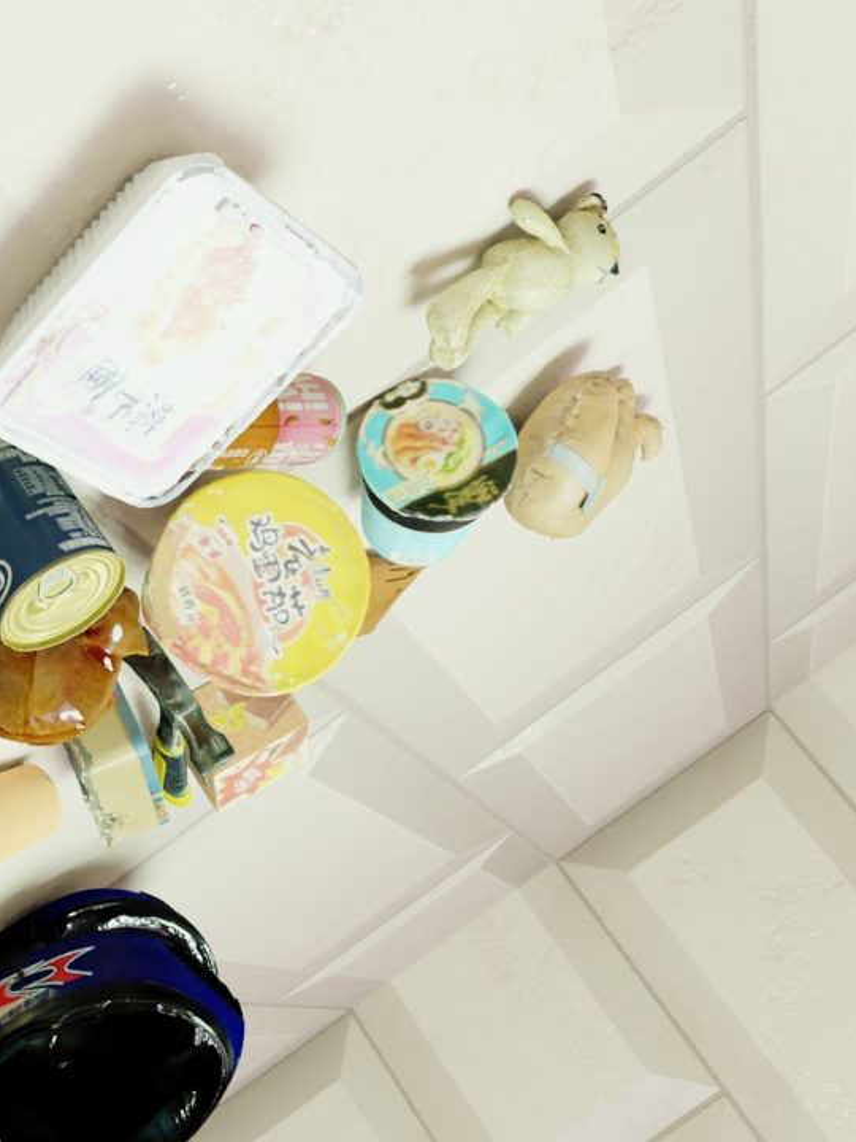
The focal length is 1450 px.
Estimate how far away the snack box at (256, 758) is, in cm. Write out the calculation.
Edge pixels: (215, 686), (215, 809)
True span ≈ 10.5 cm
Span in the image = 809 - 686 = 123 px
Depth = focal length · true span / span in the image = 1450 · 10.5 / 123 = 123.8 cm
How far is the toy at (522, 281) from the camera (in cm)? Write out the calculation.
Edge pixels: (425, 319), (607, 211)
True span ≈ 13.3 cm
Span in the image = √((607 - 425)² + (319 - 211)²) = 212 px
Depth = focal length · true span / span in the image = 1450 · 13.3 / 212 = 91.0 cm
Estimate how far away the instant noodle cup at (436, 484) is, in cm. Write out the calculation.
Edge pixels: (424, 377), (424, 568)
True span ≈ 13.6 cm
Span in the image = 568 - 377 = 191 px
Depth = focal length · true span / span in the image = 1450 · 13.6 / 191 = 103.2 cm
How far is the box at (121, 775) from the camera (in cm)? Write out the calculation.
Edge pixels: (115, 691), (166, 821)
True span ≈ 10.7 cm
Span in the image = √((166 - 115)² + (821 - 691)²) = 140 px
Depth = focal length · true span / span in the image = 1450 · 10.7 / 140 = 110.8 cm
